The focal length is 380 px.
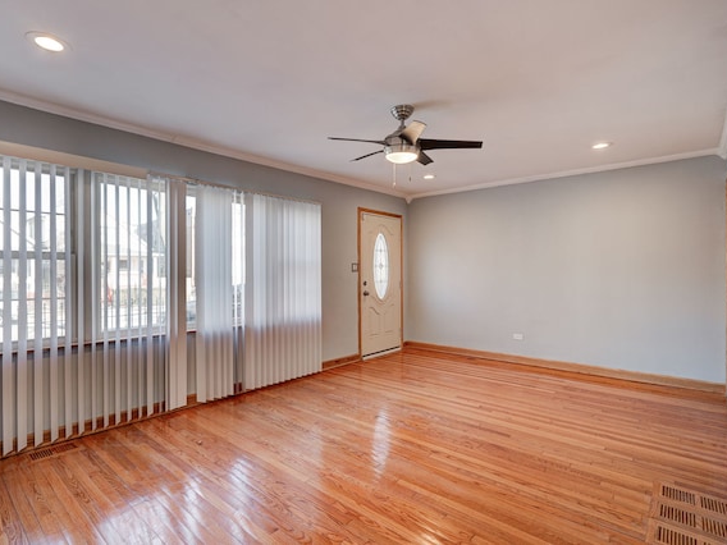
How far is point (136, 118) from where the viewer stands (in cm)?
329

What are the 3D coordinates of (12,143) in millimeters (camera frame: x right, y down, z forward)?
(-2618, -958, 2797)

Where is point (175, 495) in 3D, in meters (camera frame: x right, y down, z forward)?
(-1.16, 1.38, 2.34)

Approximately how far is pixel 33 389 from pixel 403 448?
289 cm

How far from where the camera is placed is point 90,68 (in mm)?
2471

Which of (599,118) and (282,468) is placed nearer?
(282,468)

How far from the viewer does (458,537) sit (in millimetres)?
1983

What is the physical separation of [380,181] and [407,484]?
424 cm

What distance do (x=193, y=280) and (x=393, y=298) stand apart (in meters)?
3.51

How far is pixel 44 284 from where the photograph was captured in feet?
9.59

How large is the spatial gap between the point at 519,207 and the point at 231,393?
462cm

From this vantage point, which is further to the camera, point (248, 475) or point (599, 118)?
point (599, 118)

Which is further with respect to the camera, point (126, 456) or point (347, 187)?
point (347, 187)

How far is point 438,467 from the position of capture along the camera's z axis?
269cm

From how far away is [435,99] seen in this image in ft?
9.71

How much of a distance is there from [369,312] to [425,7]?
460 cm

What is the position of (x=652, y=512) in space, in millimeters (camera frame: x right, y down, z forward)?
(1629, 1356, 2210)

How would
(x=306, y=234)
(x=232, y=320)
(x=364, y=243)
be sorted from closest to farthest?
1. (x=232, y=320)
2. (x=306, y=234)
3. (x=364, y=243)

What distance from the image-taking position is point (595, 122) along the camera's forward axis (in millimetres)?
3447

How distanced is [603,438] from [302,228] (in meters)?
3.77

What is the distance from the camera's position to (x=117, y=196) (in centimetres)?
329

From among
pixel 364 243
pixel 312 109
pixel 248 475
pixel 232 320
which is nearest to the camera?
pixel 248 475

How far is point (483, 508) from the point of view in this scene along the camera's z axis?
7.32 feet
